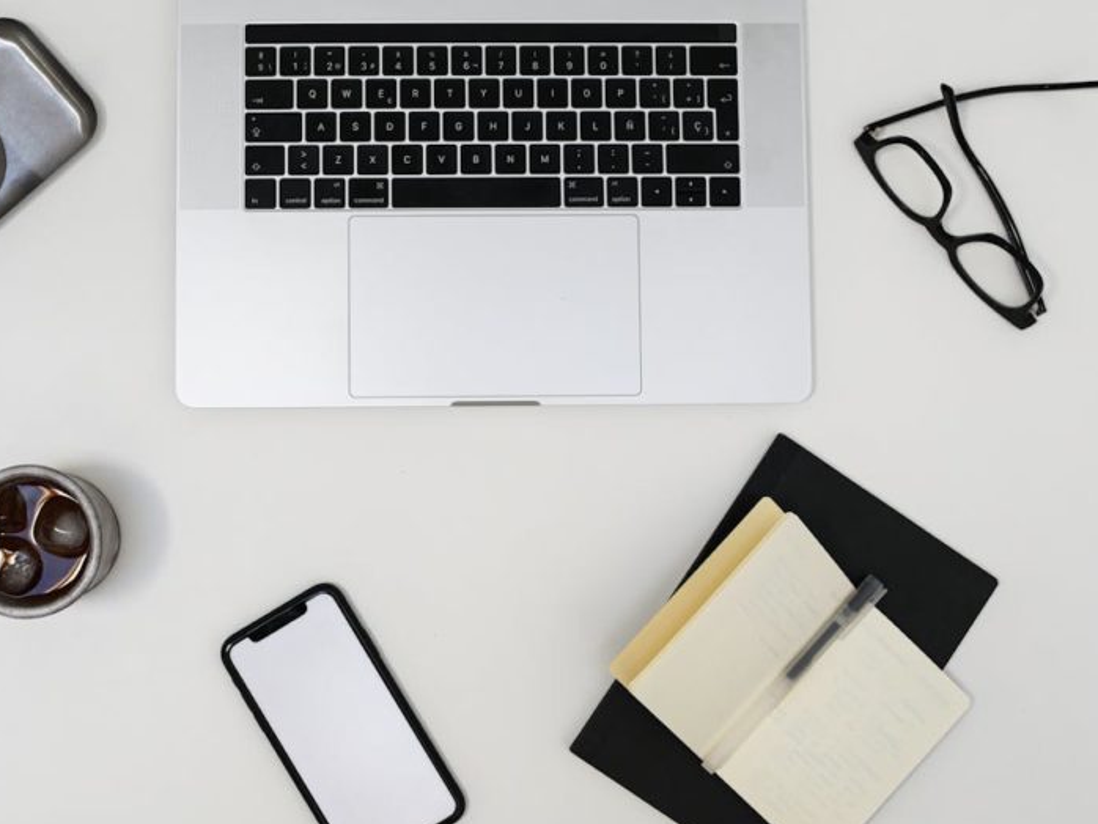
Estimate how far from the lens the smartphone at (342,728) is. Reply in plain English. About 1.041 metres from the camera.
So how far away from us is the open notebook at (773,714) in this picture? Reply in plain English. Maybe 1.027 metres.
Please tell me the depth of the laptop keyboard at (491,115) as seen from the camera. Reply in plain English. Its depth is about 1.047 metres.
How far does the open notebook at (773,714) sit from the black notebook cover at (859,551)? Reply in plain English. My estimate is 0.103 metres.
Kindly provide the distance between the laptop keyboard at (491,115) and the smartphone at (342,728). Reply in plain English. ~0.345 metres
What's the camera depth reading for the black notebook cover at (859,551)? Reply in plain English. It's roughly 1.053 metres from the lens.
